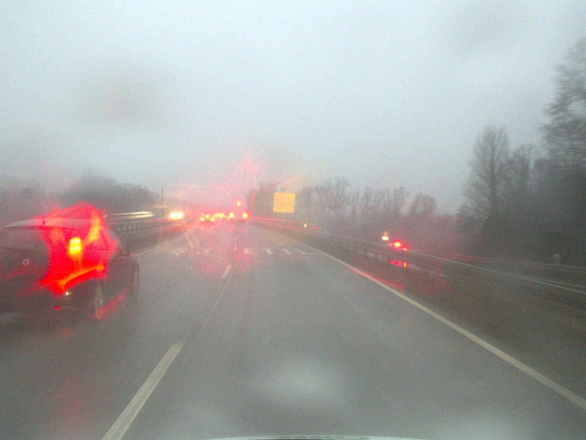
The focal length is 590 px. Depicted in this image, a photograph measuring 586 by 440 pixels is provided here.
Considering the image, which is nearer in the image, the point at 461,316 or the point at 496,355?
the point at 496,355

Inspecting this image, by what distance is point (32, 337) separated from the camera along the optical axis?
6579 millimetres

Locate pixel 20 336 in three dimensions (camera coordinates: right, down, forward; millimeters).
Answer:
(-3028, 1227, 6578)

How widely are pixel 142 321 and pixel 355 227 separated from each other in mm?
67819

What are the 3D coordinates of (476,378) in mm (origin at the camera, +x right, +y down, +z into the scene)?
(1851, 1525, 5977)

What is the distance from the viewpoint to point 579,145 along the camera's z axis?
38.1 m

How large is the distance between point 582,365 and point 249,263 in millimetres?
63550

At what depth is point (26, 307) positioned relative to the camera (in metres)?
6.50

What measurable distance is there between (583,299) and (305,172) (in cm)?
6299

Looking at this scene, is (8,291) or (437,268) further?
(437,268)

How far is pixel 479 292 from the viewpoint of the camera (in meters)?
11.9

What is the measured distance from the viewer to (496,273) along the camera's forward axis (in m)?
9.13

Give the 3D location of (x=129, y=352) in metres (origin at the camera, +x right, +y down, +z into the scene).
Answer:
(-1.83, 1.41, 6.62)

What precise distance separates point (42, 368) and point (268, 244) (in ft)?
208

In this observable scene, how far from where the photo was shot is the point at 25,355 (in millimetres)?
6542

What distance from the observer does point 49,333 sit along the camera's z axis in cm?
669

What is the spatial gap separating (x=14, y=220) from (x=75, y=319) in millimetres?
1302

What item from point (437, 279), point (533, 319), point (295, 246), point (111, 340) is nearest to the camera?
point (111, 340)

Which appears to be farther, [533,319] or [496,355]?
[533,319]

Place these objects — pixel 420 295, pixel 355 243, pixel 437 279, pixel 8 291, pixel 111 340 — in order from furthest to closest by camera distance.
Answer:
1. pixel 355 243
2. pixel 437 279
3. pixel 420 295
4. pixel 111 340
5. pixel 8 291

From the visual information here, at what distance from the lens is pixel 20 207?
21.9 feet

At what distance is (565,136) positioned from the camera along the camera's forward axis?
126 ft

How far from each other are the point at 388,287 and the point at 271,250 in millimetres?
56229
